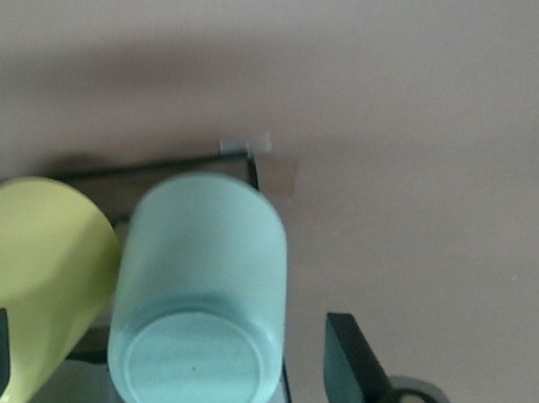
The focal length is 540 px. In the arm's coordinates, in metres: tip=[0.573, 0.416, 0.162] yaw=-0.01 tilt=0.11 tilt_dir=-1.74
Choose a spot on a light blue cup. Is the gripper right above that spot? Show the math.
Light blue cup: at (196, 342)
Going straight down, the gripper lands at: (171, 324)
Gap right in the picture ~ 0.007 m
Gap up in the picture ~ -0.006 m
Picture right, in the arm's axes = (cos(yaw), sin(yaw)) = (cos(-0.01), sin(-0.01)) = (1.000, -0.010)
Picture up, in the arm's axes = (-sin(yaw), cos(yaw)) = (0.010, 1.000)
Move = gap right * picture right + gap up * picture up = 0.007 * (1.000, -0.010) + (-0.006) * (0.010, 1.000) = (0.007, -0.006) m
Target = tip + move = (0.573, 0.416) + (0.007, -0.006) = (0.580, 0.410) m
Length of the move = sqrt(0.007**2 + (-0.006)**2) = 0.009 m
Lined up (within 0.02 m)? 0.009 < 0.02, so yes
